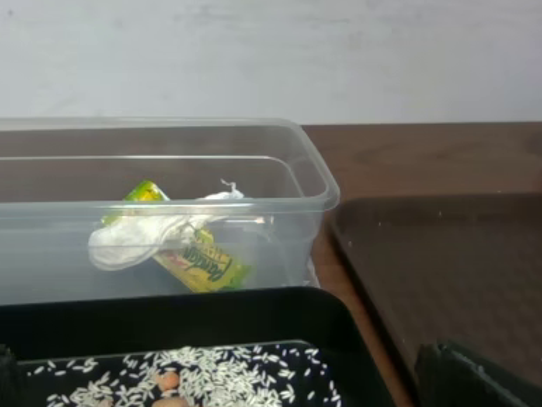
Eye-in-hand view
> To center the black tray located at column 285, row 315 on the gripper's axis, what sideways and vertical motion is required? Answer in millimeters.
Move the gripper 46 mm right and 123 mm down.
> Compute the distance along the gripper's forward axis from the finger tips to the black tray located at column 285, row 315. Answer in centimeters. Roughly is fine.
16 cm in the pointing direction.
